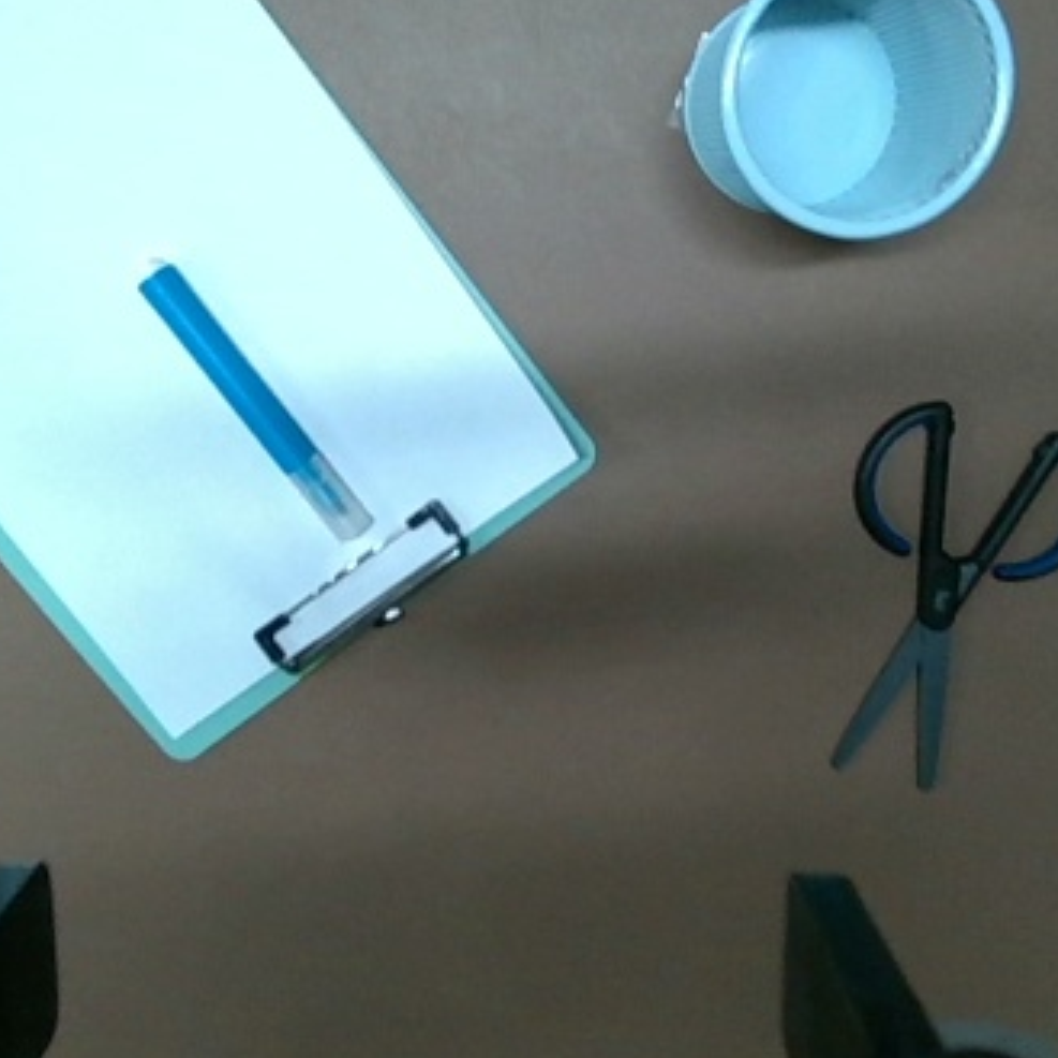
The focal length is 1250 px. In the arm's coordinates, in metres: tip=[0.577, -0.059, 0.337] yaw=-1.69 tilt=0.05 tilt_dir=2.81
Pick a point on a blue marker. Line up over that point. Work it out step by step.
Blue marker: at (165, 287)
Where the gripper would land: (485, 465)
Error right in the picture ≈ -0.120 m
Error up in the picture ≈ 0.071 m
Picture right, in the arm's axes = (cos(yaw), sin(yaw)) = (cos(-1.69), sin(-1.69)) = (-0.119, -0.993)
Picture up, in the arm's axes = (-sin(yaw), cos(yaw)) = (0.993, -0.119)
Move = error right · picture right + error up · picture up = -0.120 · (-0.119, -0.993) + 0.071 · (0.993, -0.119) = (0.085, 0.111) m
New position = tip + move = (0.577, -0.059) + (0.085, 0.111) = (0.662, 0.052) m
Distance to move = √(0.085² + 0.111²) = 0.140 m
Lined up to begin with (within 0.02 m)? 0.140 ≥ 0.02, so no
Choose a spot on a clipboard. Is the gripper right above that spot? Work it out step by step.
Clipboard: at (65, 107)
Where the gripper would land: (485, 465)
Error right in the picture ≈ -0.158 m
Error up in the picture ≈ 0.139 m
Picture right, in the arm's axes = (cos(yaw), sin(yaw)) = (cos(-1.69), sin(-1.69)) = (-0.119, -0.993)
Picture up, in the arm's axes = (-sin(yaw), cos(yaw)) = (0.993, -0.119)
Move = error right · picture right + error up · picture up = -0.158 · (-0.119, -0.993) + 0.139 · (0.993, -0.119) = (0.157, 0.140) m
New position = tip + move = (0.577, -0.059) + (0.157, 0.140) = (0.734, 0.081) m
Distance to move = √(0.157² + 0.140²) = 0.210 m
Lined up (within 0.02 m)? 0.210 ≥ 0.02, so no
